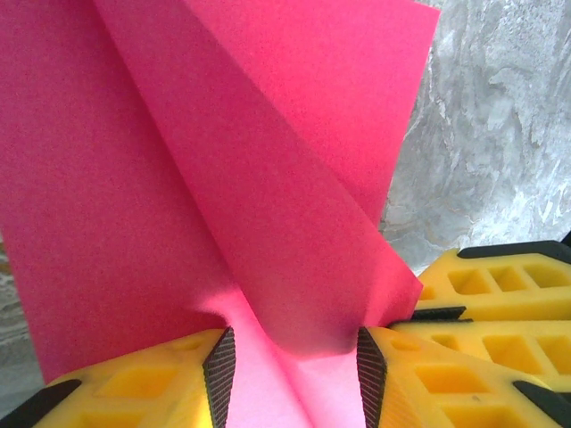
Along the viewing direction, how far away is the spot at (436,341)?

I'd say 8.9 centimetres.

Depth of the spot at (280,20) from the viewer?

Depth: 6.4 centimetres.

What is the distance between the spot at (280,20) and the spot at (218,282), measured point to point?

approx 5.5 centimetres

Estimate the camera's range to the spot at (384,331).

It's about 8.4 centimetres away.

